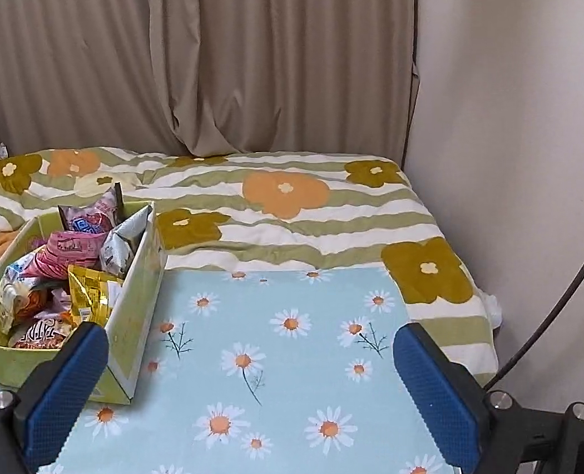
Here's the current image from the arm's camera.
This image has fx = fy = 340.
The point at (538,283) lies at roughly 27.5 inches from the camera.
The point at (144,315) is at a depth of 17.1 inches.
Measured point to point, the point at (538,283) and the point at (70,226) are 39.7 inches apart.
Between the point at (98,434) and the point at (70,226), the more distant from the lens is the point at (70,226).
